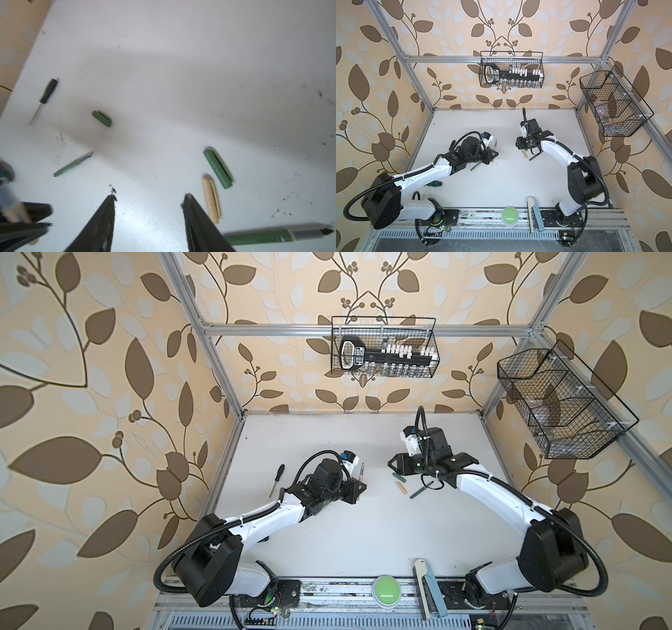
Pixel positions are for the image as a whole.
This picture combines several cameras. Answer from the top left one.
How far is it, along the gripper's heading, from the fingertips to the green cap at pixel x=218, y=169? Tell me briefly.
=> Roughly 98 millimeters ahead of the tips.
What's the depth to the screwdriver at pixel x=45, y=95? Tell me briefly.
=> 407 millimeters, roughly.
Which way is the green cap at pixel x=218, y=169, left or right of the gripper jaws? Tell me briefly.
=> Right, I think.
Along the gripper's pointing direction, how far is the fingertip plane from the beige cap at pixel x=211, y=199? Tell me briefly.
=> The beige cap at pixel x=211, y=199 is 77 millimeters ahead.
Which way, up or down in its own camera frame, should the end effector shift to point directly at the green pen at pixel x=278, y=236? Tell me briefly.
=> Direction: down.
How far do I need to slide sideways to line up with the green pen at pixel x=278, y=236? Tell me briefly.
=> My estimate is 162 millimeters right.
